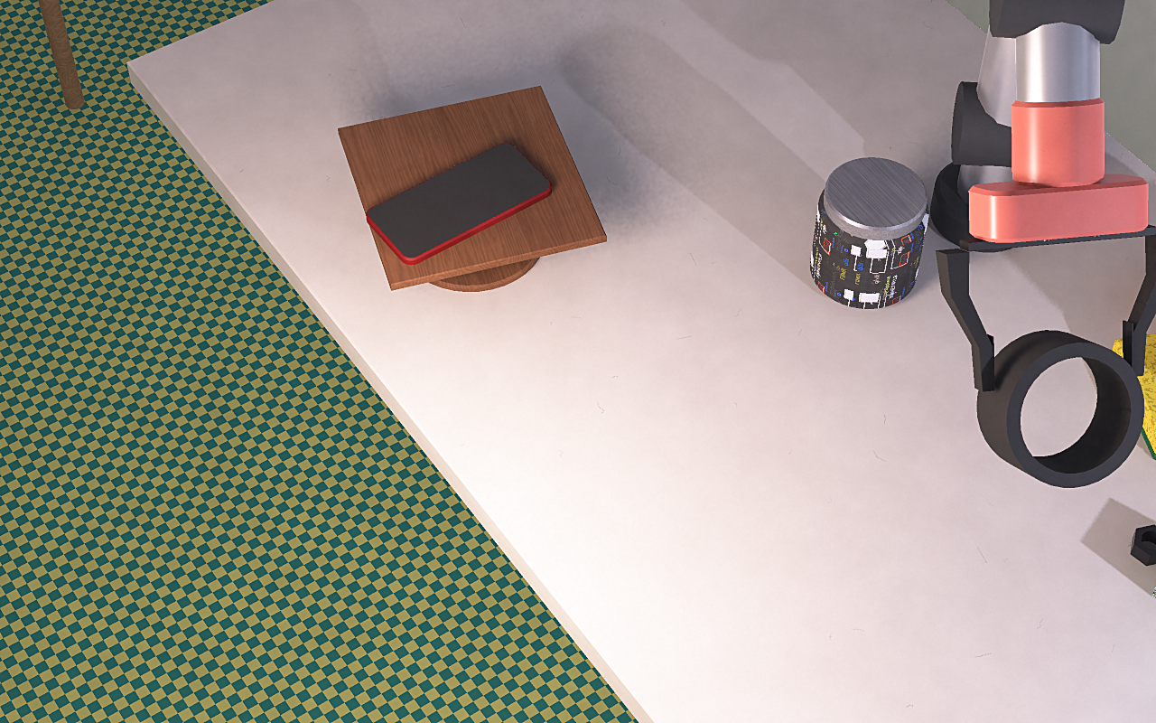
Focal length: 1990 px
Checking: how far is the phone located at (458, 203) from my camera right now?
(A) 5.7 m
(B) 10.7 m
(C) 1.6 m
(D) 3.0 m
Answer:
C
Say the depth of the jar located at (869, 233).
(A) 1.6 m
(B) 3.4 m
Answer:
A
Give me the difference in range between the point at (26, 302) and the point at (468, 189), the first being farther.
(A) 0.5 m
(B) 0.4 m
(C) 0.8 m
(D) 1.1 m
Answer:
D
